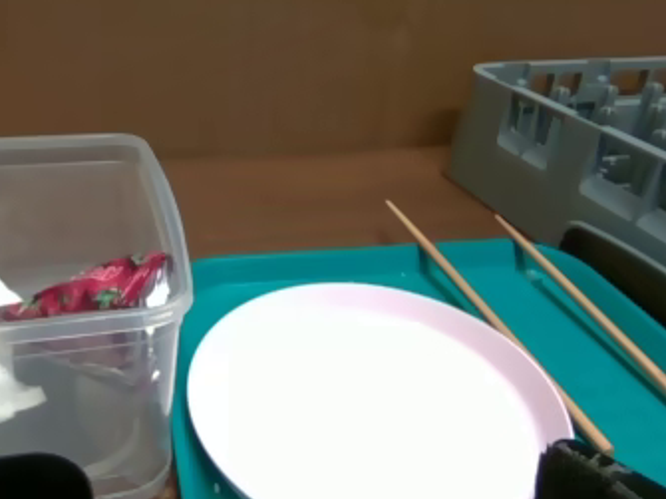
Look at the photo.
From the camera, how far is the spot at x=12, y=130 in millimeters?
546
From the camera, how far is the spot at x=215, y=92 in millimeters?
593
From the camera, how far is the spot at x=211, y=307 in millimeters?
407
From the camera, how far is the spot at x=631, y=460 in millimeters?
347
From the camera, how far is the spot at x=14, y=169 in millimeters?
351
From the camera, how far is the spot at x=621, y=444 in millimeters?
355
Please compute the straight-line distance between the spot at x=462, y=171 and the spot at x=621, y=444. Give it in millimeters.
320
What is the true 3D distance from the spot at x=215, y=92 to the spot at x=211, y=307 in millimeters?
264
